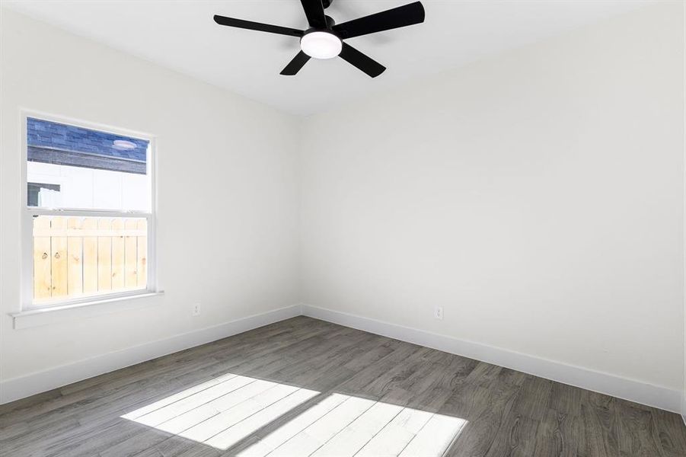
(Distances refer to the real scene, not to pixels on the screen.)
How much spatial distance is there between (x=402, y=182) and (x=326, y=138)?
1290 millimetres

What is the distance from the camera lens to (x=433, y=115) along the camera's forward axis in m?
3.29

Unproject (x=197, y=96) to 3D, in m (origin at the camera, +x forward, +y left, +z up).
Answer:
(3.36, 1.48, 1.34)

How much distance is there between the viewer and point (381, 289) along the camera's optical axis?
3.71m

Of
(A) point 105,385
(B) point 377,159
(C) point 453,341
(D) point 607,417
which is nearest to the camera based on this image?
(D) point 607,417

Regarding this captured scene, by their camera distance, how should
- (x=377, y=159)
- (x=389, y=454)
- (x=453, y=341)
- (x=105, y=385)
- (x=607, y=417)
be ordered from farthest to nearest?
1. (x=377, y=159)
2. (x=453, y=341)
3. (x=105, y=385)
4. (x=607, y=417)
5. (x=389, y=454)

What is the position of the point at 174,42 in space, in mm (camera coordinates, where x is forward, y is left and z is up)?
(2697, 1373, 1518)

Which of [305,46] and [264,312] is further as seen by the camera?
[264,312]

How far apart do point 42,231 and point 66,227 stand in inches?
5.8

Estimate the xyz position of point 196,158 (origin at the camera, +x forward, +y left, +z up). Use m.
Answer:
(3.36, 1.48, 0.72)

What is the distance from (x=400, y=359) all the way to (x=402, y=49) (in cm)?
273

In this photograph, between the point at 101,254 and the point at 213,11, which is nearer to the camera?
the point at 213,11

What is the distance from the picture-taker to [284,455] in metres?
1.77

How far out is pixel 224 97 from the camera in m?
3.61

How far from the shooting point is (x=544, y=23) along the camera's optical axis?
8.04 ft

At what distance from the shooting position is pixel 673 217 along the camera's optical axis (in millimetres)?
2186

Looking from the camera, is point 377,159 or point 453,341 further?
point 377,159

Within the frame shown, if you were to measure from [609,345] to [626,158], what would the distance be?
4.43ft

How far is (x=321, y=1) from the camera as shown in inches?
75.7

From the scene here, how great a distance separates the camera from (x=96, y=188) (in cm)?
277

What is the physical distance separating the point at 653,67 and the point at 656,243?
1.20 m

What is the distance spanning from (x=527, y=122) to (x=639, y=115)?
70 cm

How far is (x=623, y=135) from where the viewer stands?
2352 mm
